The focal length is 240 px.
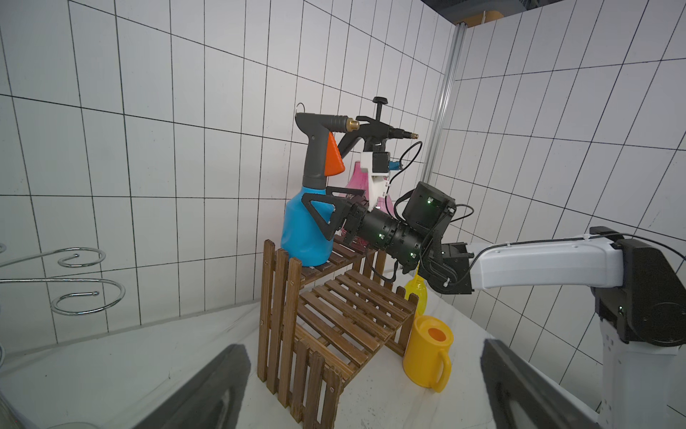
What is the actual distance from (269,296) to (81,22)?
19.80 inches

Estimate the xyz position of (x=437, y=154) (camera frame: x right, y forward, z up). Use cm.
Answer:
(33.3, 96.3, 22.4)

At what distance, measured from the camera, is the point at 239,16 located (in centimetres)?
49.5

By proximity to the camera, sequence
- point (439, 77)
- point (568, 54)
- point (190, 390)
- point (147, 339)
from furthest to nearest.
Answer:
1. point (439, 77)
2. point (568, 54)
3. point (147, 339)
4. point (190, 390)

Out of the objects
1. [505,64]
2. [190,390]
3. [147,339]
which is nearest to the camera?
[190,390]

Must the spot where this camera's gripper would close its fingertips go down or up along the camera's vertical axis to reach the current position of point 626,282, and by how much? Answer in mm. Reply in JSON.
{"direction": "down", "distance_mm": 27}

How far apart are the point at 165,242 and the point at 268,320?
314mm

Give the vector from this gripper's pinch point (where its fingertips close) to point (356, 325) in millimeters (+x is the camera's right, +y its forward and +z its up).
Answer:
(3, 375, -152)

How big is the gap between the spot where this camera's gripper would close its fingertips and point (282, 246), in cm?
34.0

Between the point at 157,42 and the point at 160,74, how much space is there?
5.0 centimetres

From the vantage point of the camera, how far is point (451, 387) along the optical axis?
56.5cm

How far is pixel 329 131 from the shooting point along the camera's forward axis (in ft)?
1.278

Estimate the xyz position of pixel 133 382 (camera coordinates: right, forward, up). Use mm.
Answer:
(-411, 447, -291)

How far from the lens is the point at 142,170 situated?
1.580 feet

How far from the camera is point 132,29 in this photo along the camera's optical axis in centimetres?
40.9

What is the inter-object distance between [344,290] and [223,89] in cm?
49.7

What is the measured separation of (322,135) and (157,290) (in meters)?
0.540

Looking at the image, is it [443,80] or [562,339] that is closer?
[562,339]

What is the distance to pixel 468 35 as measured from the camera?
2.835 ft

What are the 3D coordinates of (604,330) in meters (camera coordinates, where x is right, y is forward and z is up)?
(0.361, 0.347, -0.157)

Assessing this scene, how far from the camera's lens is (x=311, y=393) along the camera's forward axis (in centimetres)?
39.6

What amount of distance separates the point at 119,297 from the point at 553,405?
0.740 m

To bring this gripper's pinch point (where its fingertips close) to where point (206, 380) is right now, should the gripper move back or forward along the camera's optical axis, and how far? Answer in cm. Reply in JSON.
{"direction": "back", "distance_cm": 2.4}

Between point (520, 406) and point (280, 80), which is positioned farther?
point (280, 80)

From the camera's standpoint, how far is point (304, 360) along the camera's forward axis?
0.399 metres

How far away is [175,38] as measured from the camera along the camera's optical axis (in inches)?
17.58

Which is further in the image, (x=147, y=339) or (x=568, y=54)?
(x=568, y=54)
